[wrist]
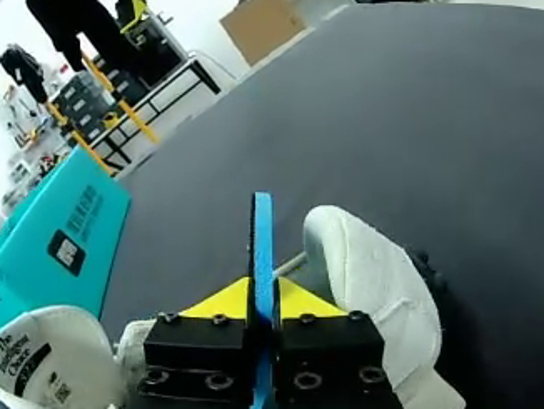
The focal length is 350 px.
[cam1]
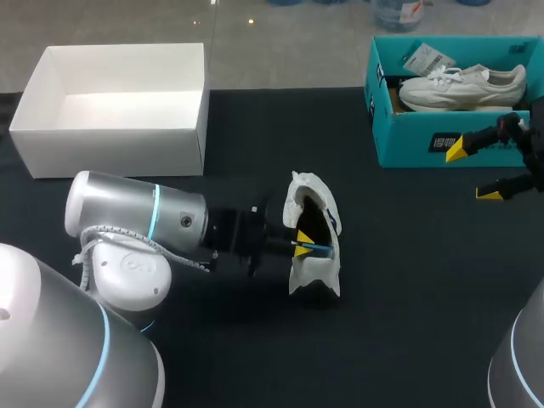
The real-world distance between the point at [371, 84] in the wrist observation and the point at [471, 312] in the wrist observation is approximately 0.336 meters.
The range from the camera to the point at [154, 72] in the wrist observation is 2.420 meters.
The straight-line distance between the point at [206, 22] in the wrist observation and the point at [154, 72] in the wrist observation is 0.709 meters.
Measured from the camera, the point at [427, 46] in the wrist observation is 0.404 meters away.
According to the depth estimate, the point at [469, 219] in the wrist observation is 0.211 meters from the camera.
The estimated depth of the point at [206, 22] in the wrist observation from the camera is 2.692 meters.
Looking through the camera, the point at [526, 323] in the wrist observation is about 0.143 meters away.
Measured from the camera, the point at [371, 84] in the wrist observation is 0.425 meters away.
